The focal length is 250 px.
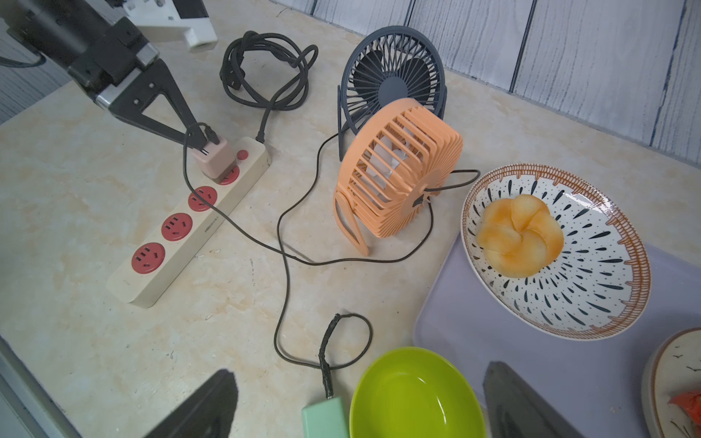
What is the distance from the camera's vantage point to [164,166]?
37.8 centimetres

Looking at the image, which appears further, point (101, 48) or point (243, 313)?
point (243, 313)

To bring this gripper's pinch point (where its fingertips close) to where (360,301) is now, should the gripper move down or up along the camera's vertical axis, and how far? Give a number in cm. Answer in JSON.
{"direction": "down", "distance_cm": 2.4}

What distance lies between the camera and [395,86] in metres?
0.296

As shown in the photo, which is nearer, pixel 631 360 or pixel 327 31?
pixel 631 360

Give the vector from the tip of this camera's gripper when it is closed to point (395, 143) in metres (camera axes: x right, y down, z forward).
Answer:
(0.041, -0.123, 0.115)

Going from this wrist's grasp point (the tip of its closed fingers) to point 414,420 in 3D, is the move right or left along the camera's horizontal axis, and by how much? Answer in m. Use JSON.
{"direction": "right", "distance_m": 0.065}

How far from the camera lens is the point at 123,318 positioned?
29.1cm

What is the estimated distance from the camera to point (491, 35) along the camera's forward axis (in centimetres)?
40.6

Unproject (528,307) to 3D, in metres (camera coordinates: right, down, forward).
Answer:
(0.199, 0.075, 0.270)

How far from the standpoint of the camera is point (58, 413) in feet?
0.830

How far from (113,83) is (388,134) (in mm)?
237

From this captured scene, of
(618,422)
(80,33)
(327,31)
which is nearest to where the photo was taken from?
(80,33)

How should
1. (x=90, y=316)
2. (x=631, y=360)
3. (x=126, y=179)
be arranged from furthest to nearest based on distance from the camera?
(x=126, y=179) → (x=90, y=316) → (x=631, y=360)

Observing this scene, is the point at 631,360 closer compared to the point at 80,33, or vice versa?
the point at 80,33

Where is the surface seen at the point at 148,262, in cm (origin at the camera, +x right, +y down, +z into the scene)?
(-23.1, 3.1, 28.5)

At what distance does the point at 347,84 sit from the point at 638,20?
375mm

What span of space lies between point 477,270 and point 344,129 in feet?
0.887

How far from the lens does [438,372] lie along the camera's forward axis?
231mm

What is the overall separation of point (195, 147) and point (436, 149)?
0.265 meters

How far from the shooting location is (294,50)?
484 mm

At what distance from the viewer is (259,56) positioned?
47.9cm

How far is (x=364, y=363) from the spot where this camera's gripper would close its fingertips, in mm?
191

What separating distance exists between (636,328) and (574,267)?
0.279 ft

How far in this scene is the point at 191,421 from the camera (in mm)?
72

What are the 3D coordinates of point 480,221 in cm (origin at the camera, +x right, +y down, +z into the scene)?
(16.7, -1.4, 30.8)

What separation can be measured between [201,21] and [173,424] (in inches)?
12.05
